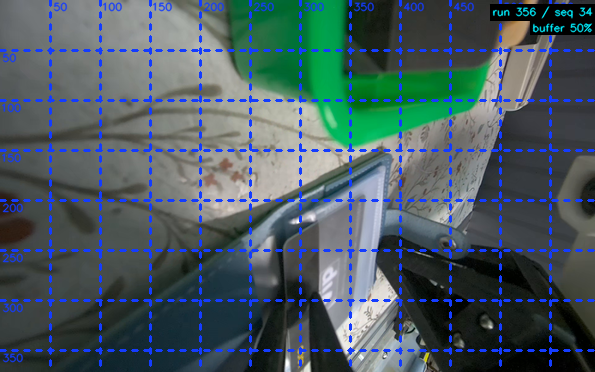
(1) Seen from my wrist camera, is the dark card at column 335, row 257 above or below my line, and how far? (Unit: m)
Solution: Up: 0.011m
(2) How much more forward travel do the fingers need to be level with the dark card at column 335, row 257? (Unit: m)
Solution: 0.017m
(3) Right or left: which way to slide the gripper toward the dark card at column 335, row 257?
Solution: Right
